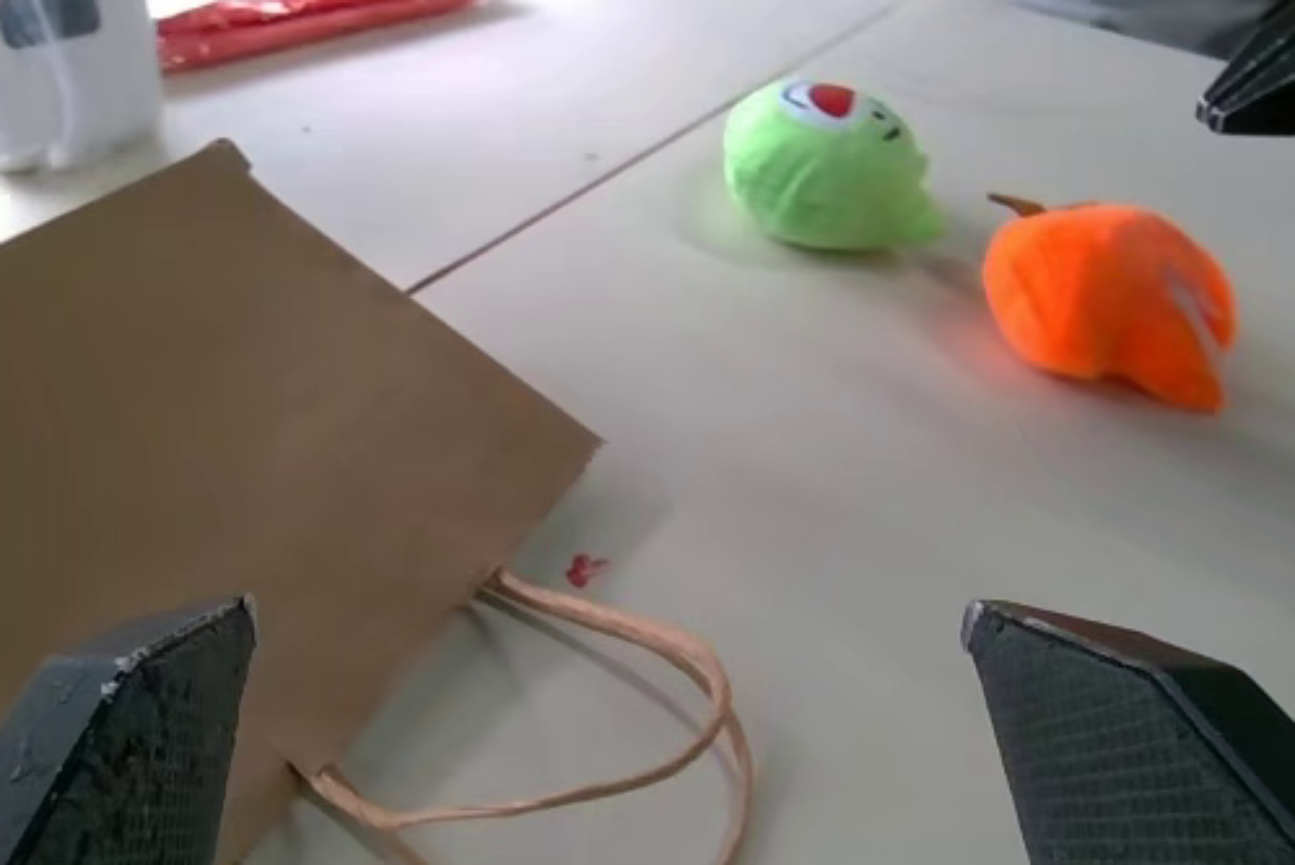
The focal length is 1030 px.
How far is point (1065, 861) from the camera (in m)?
0.085
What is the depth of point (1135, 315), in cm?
33.9
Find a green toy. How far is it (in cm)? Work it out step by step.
Pixel: (831, 164)
Opposite edges: (722, 163), (927, 163)
Apparent size = 927 - 722 = 205 px
Actual size: about 7.9 cm
Depth = focal length * actual size / apparent size = 1030 * 7.9 / 205 = 39.7 cm
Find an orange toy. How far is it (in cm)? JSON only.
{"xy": [1109, 302], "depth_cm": 33.8}
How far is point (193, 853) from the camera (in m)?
0.082
